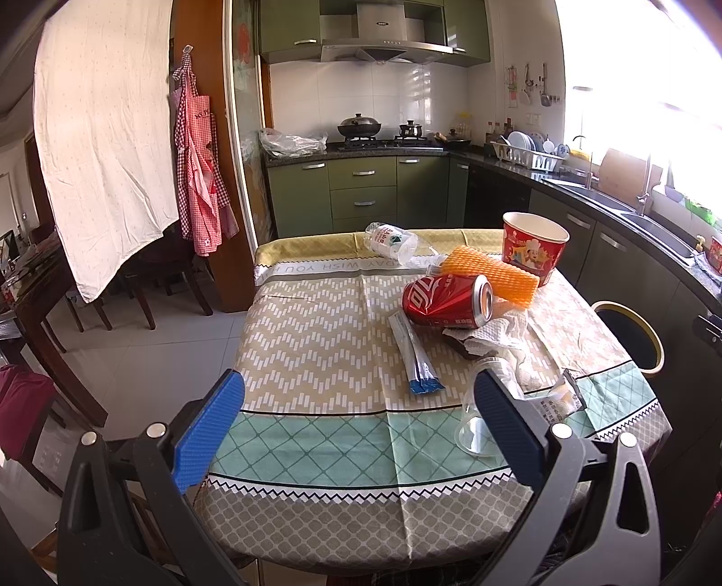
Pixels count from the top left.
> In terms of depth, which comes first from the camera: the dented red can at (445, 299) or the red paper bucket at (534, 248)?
Going with the dented red can.
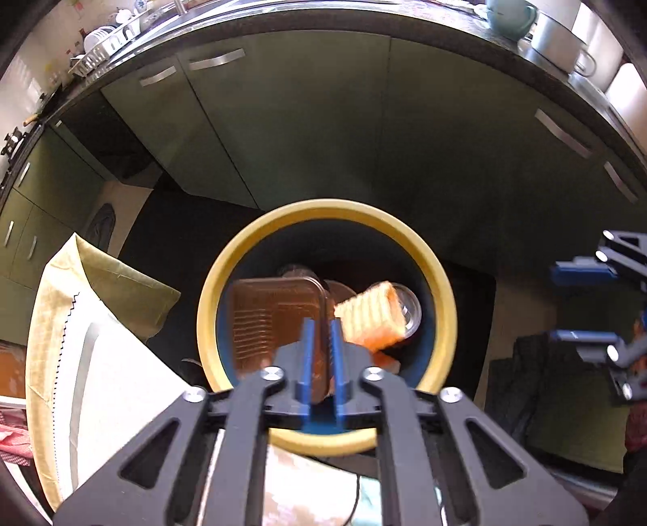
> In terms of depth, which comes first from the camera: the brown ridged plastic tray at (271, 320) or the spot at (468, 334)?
Going with the brown ridged plastic tray at (271, 320).
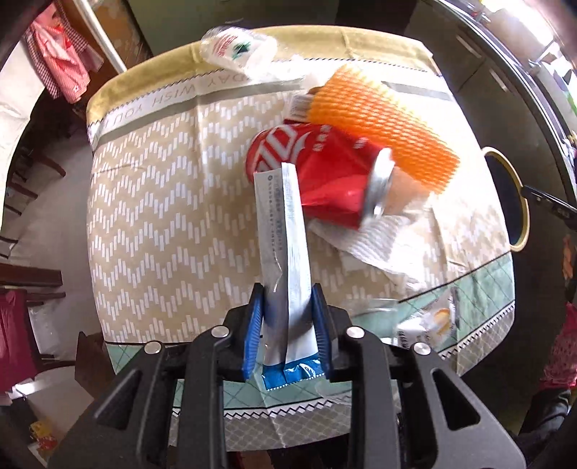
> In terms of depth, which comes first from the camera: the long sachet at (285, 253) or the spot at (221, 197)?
Going with the long sachet at (285, 253).
